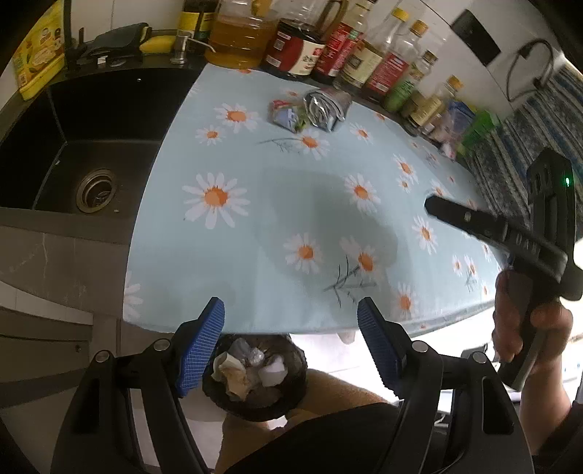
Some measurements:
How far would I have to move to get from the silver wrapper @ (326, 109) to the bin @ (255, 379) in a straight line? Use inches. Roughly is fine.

That's roughly 24in.

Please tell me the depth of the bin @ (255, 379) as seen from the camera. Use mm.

That's 506mm.

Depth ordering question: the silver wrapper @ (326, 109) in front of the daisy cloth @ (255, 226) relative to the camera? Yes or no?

no

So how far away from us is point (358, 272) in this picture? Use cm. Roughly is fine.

About 24cm from the camera.

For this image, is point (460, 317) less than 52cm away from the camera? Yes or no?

yes

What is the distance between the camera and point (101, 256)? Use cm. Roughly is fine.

The depth is 15cm.

